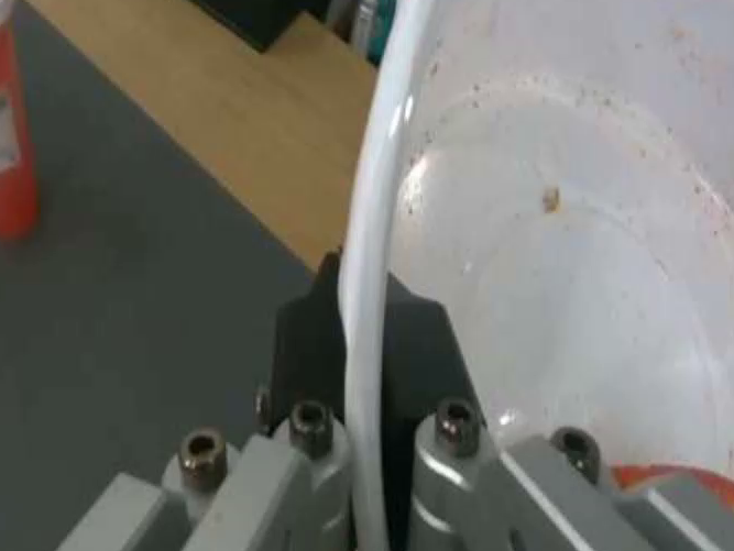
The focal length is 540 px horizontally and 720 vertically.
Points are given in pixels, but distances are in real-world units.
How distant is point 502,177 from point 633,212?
0.051m

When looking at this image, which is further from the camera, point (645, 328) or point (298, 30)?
point (298, 30)

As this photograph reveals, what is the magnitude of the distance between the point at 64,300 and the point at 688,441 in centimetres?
44.7

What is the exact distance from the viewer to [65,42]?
1.866ft

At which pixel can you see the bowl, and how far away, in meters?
[614,228], 0.200 meters

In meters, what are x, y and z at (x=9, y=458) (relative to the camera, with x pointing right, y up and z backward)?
(-0.270, -0.104, -0.372)

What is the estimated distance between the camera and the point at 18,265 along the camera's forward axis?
1.442 feet

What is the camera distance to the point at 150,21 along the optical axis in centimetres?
62.7

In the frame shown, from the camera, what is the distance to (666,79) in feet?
0.638

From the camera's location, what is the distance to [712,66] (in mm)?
193

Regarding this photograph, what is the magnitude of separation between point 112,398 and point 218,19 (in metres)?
0.406

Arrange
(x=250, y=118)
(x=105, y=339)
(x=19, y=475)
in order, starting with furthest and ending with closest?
1. (x=250, y=118)
2. (x=105, y=339)
3. (x=19, y=475)

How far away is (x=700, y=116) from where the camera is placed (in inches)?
7.80

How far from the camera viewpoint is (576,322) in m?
0.198

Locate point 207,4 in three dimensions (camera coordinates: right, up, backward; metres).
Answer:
(-0.204, 0.258, -0.665)

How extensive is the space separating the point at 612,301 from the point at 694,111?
5.6 centimetres

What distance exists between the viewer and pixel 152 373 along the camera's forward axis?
437 mm

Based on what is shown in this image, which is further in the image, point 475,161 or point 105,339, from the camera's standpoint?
point 105,339
